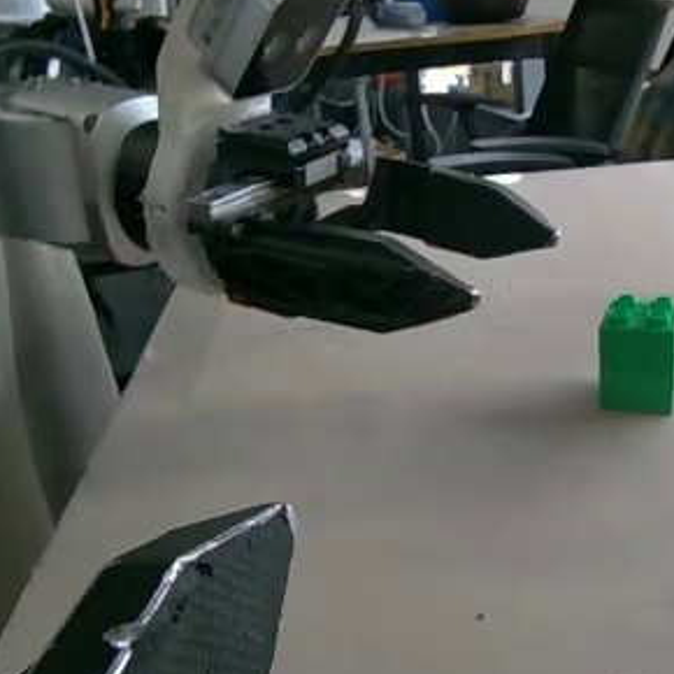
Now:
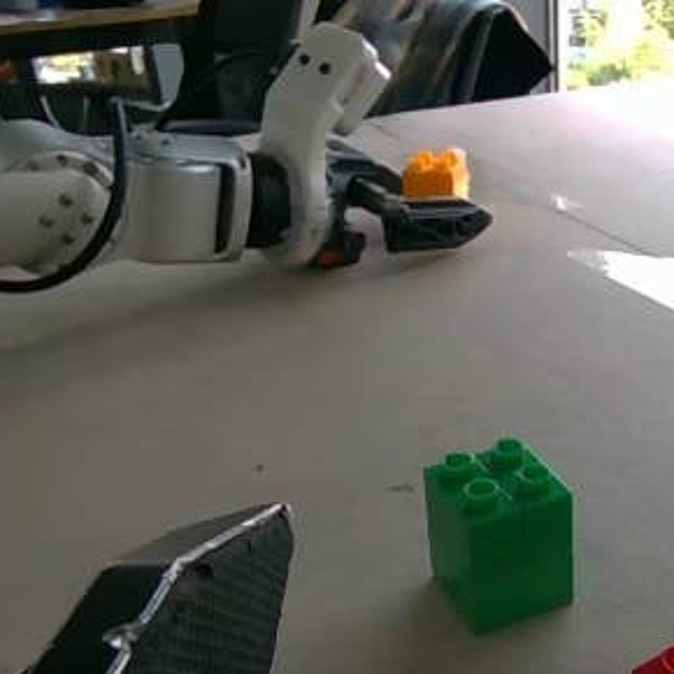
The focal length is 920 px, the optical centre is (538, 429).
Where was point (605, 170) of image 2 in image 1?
out of view
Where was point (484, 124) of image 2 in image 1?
out of view
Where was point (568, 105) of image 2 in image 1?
out of view
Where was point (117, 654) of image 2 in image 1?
on the gripper
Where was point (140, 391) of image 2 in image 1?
[395, 479]
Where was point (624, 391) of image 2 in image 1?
out of view
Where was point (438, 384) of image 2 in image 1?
out of view
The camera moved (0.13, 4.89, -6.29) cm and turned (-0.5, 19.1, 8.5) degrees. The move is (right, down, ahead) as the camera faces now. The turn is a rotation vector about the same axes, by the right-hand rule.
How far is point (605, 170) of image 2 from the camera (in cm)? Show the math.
In image 1: out of view, so can't triangulate
Depth ≈ 66.5 cm
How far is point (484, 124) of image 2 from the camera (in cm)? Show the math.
In image 1: out of view, so can't triangulate
Depth ≈ 80.8 cm
